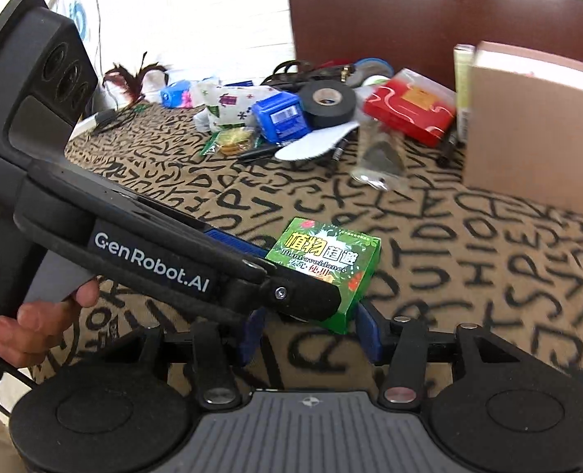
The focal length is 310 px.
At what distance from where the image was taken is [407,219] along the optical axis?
22.7 centimetres

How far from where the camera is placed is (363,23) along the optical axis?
1.420 feet

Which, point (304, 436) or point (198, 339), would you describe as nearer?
point (304, 436)

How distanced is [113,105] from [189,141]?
2.980 ft

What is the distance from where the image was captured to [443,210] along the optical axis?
0.753 feet

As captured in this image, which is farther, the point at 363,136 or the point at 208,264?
the point at 363,136

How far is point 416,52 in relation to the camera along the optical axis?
0.41 metres

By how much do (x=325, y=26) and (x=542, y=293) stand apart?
55.0 cm

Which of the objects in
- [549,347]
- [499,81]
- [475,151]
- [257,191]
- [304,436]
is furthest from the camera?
[257,191]

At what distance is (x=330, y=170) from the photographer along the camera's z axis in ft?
1.00

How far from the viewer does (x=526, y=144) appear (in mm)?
195

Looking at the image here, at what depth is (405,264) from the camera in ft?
0.63

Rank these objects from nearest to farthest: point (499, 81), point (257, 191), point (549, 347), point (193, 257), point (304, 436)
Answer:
point (304, 436), point (193, 257), point (549, 347), point (499, 81), point (257, 191)

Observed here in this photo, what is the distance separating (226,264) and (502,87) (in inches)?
9.55

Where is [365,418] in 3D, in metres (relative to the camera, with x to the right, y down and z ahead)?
(0.013, 0.034, 0.048)

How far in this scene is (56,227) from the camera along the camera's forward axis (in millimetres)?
67

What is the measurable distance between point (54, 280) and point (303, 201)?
0.20 meters

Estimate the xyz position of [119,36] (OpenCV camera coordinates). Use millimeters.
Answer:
(-619, -697, 788)

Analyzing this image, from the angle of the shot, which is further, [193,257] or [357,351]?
[357,351]

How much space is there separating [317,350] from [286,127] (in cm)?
28.1

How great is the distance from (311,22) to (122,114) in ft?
2.03

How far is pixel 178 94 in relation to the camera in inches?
26.55

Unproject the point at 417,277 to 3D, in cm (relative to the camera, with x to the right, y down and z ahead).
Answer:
(7.9, 2.6, 18.2)
